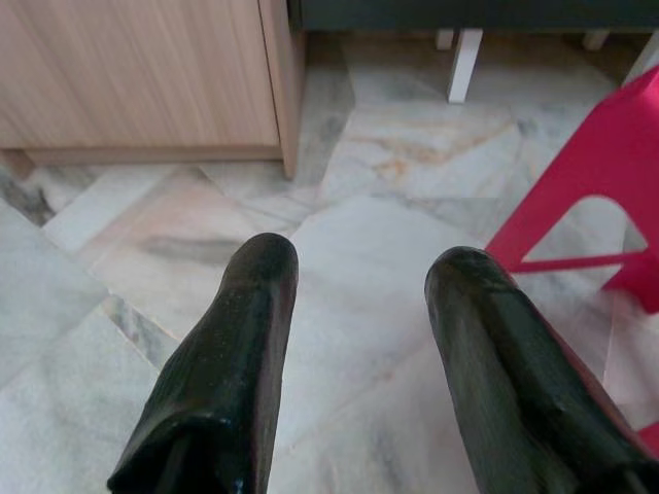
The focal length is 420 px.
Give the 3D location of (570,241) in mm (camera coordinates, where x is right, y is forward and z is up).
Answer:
(452, 788, 14)

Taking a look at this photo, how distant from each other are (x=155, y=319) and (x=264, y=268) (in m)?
0.682

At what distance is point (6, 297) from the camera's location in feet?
2.374

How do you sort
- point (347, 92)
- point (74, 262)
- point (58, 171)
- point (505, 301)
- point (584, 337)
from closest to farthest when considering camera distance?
1. point (505, 301)
2. point (584, 337)
3. point (74, 262)
4. point (58, 171)
5. point (347, 92)

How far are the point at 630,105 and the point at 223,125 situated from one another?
2.089ft

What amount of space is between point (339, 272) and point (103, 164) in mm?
583

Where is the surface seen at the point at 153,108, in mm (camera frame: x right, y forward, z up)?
(-317, 737, 249)

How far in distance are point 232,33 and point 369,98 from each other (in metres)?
0.494

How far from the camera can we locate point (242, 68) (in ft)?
2.205

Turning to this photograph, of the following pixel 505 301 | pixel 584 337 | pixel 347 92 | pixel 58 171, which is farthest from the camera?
pixel 347 92

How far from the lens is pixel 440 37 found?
1.161m

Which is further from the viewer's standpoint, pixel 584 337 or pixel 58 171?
pixel 58 171

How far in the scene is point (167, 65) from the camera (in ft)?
2.194

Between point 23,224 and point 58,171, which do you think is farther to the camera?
point 58,171

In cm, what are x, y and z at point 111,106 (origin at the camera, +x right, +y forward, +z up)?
(-39.1, 73.4, 25.2)

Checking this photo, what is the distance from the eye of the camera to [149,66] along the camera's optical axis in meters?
0.671

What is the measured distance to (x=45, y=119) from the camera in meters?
0.759

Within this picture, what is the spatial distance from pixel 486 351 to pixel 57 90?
85.9 centimetres

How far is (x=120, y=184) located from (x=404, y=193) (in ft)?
1.945

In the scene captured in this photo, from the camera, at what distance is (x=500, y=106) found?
3.361 ft

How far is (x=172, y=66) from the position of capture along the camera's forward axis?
67.0 centimetres

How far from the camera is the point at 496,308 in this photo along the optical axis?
72mm

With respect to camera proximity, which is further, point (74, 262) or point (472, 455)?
point (74, 262)
